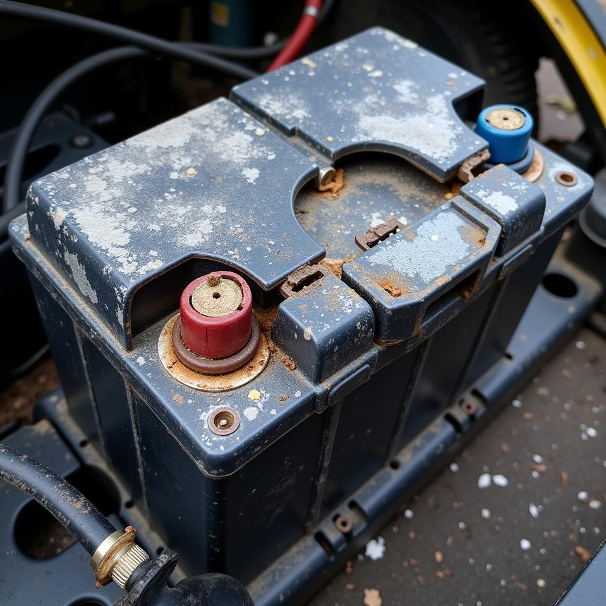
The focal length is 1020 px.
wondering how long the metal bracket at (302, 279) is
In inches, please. Around 0.9 in.
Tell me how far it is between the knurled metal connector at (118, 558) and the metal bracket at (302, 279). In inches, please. Around 5.6 in.
